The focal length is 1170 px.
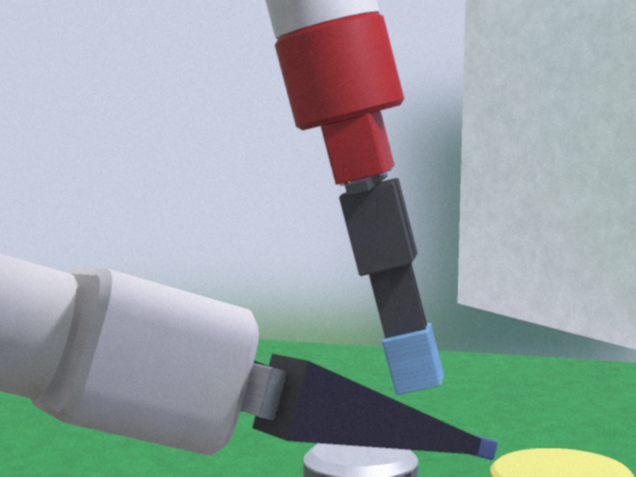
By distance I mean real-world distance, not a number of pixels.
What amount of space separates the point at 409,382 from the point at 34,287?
1.004ft

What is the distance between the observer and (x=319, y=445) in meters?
0.551

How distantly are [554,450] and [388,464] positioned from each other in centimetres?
10.9

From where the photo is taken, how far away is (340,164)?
0.620 meters

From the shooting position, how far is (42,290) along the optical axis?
38.0cm

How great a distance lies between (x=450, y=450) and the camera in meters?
0.411

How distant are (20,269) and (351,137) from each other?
0.882 feet

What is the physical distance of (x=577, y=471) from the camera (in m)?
0.556

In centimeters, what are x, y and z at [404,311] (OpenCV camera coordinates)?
(4.8, 4.0, 64.4)

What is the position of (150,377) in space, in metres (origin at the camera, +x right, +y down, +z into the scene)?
(-0.053, 0.044, 0.373)

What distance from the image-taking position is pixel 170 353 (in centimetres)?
37.6

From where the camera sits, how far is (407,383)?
644mm

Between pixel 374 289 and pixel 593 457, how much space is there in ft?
0.490

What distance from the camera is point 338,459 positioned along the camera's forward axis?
531mm

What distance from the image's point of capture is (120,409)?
370 millimetres

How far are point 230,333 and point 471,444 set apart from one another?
9.9 cm

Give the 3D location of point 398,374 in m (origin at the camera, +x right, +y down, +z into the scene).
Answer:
(0.044, 0.075, 0.644)
